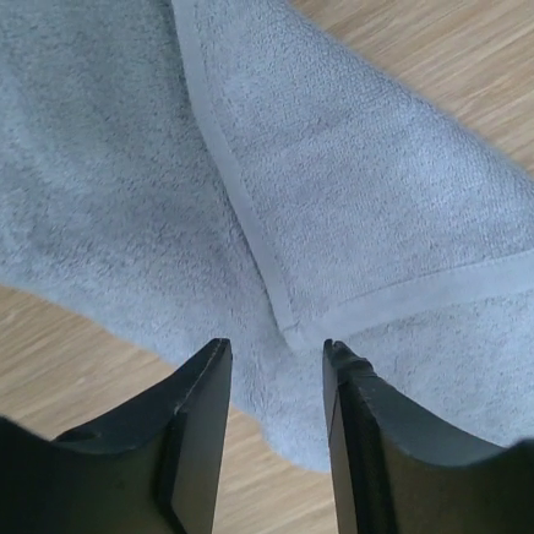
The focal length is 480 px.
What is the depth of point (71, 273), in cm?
17.5
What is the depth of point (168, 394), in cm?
9.6
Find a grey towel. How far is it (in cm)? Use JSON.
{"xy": [192, 172], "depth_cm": 17.7}
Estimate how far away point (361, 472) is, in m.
0.082
